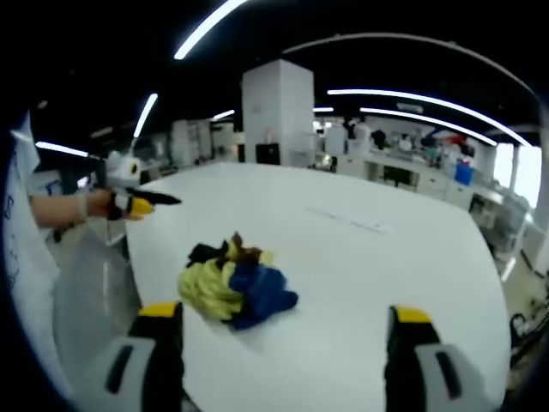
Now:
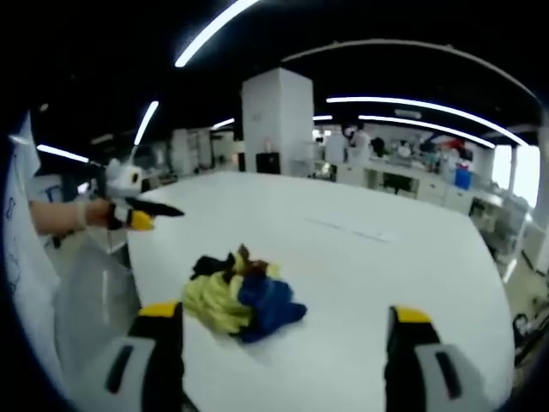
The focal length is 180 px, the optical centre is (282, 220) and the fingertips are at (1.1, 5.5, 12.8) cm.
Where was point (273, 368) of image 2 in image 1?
[265, 357]
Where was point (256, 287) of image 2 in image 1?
[249, 273]
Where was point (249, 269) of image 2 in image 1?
[242, 256]
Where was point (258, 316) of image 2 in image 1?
[250, 302]
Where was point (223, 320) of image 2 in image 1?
[215, 306]
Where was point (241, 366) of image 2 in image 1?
[234, 355]
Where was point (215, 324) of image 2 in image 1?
[208, 310]
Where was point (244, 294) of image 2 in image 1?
[236, 280]
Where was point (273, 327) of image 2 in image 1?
[266, 314]
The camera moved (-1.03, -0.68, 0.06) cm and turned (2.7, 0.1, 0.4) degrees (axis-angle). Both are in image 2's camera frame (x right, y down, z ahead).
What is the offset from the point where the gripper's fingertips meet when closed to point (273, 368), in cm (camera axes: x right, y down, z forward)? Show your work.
Match in image 1: (265, 357)
Lens distortion: too large to triangulate
Estimated depth ≈ 18.3 cm
Right of the camera ≈ -1.2 cm
Down from the camera ≈ 19.9 cm
Offset = (right, down, depth) - fingertips = (-1.2, 19.9, 18.3) - (1.1, 5.5, 12.8) = (-2.3, 14.4, 5.5) cm
Would the fingertips close on that exact spot? no
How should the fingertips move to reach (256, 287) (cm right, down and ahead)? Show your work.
Match in image 1: (249, 273)
Lens distortion: small
Corrected for the turn = (249, 273) rotated by (-2.7, -0.1, -0.4) degrees = (249, 283)
Disparity in x = 249 - 256 = -7 px, too small to triangulate
Estimated depth ≈ 23.8 cm
Right of the camera ≈ -3.5 cm
Down from the camera ≈ 9.2 cm
Offset = (right, down, depth) - fingertips = (-3.5, 9.2, 23.8) - (1.1, 5.5, 12.8) = (-4.6, 3.7, 11.0) cm
Would the fingertips close on that exact spot? no
